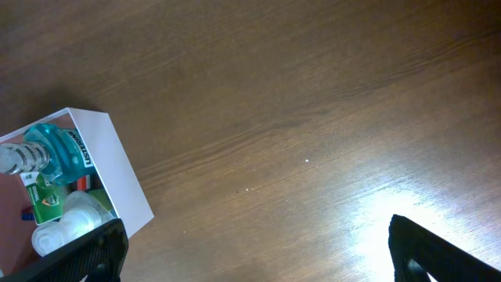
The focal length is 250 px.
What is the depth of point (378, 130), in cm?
41.4
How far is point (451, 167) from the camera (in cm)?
41.3
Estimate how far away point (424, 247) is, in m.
0.074
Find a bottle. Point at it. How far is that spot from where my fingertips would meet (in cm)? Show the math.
Where the fingertips would meet: pixel (247, 233), depth ≈ 9.5 cm
Bottle: pixel (52, 153), depth ≈ 28.6 cm
Forward = object depth - fingertip depth = 28.6 - 9.5 = 19.1 cm
Right of the fingertips ≈ -22.2 cm
Down from the fingertips ≈ -1.9 cm
Straight-line distance = √(forward² + right² + down²) = √(19.1² + (-22.2)² + (-1.9)²) = 29.3 cm
